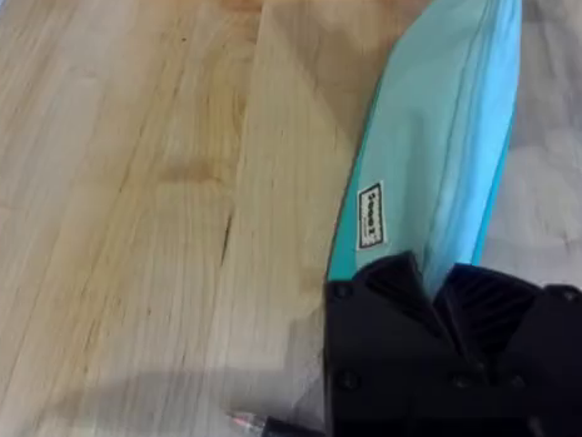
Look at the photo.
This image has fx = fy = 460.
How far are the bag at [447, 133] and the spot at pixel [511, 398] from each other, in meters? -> Around 0.136 m.
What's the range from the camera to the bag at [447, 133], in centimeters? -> Around 20.2 cm.
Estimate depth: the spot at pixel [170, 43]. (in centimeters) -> Around 32.7 cm.
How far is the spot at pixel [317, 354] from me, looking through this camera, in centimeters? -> Around 24.1 cm.
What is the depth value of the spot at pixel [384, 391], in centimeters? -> Around 9.8 cm.
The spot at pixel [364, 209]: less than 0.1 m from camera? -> No.
